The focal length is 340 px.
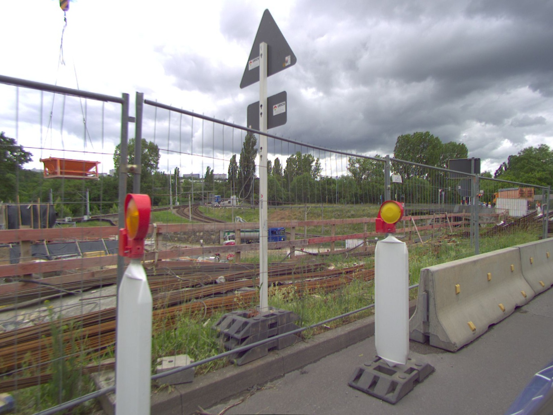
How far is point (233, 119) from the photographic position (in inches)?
108

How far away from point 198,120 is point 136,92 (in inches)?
18.6

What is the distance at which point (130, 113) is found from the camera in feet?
7.00

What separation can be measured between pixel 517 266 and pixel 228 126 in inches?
215

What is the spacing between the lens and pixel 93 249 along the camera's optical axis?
4681 centimetres

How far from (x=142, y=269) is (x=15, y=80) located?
32.3m

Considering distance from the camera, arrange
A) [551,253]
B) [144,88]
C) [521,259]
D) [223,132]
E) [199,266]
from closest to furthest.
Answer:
[144,88] → [223,132] → [521,259] → [551,253] → [199,266]

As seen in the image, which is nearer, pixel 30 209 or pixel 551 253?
pixel 551 253

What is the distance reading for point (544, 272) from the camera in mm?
6611

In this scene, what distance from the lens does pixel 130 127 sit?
84.0 inches

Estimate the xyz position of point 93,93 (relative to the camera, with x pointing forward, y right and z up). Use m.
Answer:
(1.98, -1.07, 0.64)

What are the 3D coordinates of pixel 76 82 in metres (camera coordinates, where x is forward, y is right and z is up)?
(1.84, -1.09, 0.65)

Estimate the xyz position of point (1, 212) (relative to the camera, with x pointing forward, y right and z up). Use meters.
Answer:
(41.49, -33.77, -0.62)

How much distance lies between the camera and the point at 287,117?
3.38 meters

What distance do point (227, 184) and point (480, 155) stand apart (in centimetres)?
1077

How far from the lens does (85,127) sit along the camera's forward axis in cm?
2160

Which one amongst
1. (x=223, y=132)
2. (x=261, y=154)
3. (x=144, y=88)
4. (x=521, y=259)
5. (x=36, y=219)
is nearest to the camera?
(x=144, y=88)

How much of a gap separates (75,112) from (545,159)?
98.4 meters

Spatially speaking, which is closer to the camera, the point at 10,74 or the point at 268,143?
the point at 10,74

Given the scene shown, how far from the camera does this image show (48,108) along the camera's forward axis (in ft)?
6.07

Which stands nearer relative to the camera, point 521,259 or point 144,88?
point 144,88

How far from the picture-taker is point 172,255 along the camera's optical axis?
651 centimetres

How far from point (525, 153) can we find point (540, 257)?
299 feet
